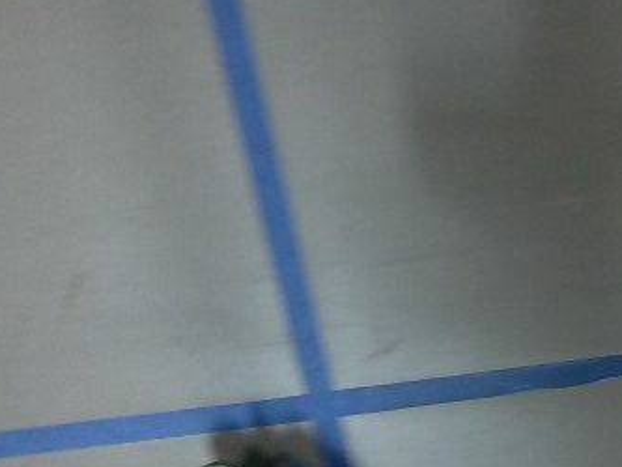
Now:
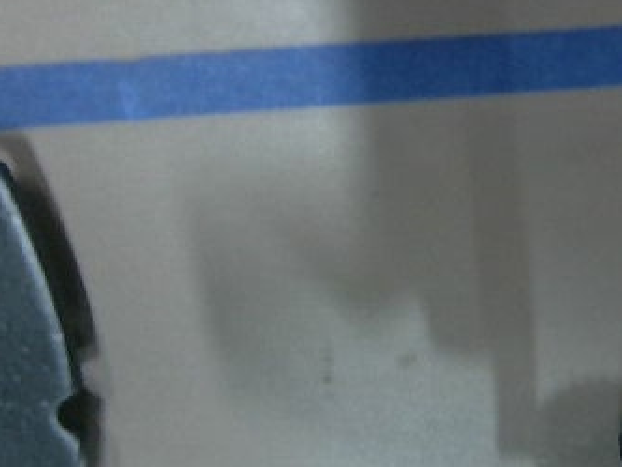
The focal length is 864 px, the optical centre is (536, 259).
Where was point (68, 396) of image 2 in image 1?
out of view
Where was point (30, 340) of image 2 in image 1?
out of view
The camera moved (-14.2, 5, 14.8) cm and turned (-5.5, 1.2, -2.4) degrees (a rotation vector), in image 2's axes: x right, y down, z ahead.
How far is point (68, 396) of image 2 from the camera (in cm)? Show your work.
In image 1: out of view, so can't triangulate
Depth ≈ 14.3 cm
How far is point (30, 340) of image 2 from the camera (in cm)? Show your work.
In image 1: out of view, so can't triangulate
Depth ≈ 13.7 cm
